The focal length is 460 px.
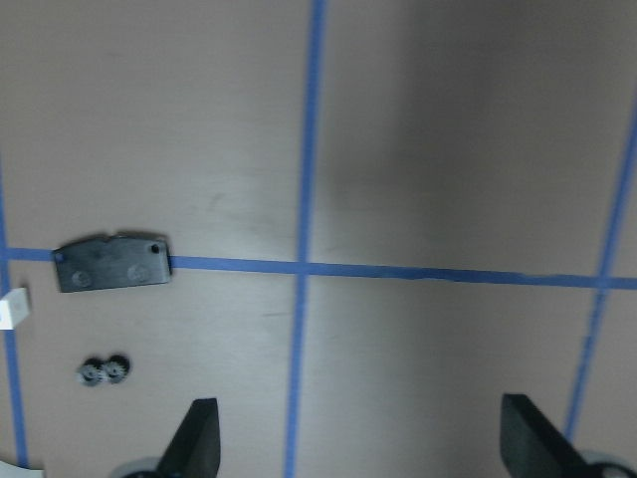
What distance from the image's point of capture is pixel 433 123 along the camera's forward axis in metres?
0.344

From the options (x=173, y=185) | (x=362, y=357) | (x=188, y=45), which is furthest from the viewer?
(x=362, y=357)

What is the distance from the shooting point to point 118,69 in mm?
337

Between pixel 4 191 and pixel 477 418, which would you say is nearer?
pixel 4 191

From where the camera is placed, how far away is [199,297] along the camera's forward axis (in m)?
0.378

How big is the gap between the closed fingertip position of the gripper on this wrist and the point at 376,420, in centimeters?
26.6

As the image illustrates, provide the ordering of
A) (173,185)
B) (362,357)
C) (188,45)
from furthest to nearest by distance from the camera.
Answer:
1. (362,357)
2. (173,185)
3. (188,45)

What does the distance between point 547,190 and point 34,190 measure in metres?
0.398

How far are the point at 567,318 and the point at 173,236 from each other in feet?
1.074

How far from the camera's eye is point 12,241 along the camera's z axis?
368 millimetres

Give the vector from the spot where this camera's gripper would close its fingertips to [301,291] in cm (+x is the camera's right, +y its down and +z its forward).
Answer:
(-2.9, -1.6, 21.6)

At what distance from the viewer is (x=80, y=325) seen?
38.5 cm

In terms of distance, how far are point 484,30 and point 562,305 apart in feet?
0.733

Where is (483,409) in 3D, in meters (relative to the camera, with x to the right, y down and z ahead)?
(0.141, 0.147, 0.400)

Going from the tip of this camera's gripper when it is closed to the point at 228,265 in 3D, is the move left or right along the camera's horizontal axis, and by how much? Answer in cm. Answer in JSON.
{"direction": "left", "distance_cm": 8.7}

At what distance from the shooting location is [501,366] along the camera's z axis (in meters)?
0.390

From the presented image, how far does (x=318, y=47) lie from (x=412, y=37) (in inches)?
2.64

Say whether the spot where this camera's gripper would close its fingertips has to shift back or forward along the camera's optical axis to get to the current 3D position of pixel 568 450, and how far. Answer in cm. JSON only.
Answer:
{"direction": "back", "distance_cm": 4.9}

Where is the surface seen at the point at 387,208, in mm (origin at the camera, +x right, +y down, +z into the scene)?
(52, -25, 360)

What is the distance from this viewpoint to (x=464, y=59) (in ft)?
1.092

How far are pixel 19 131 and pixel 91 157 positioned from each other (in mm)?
56

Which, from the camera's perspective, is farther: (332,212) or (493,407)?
(493,407)

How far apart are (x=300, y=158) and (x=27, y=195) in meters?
0.215

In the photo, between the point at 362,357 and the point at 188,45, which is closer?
the point at 188,45

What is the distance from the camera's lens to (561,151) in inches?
13.69

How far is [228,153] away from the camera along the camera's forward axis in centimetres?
35.1

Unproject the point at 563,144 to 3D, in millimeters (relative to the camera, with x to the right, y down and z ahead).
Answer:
(182, -72, 347)
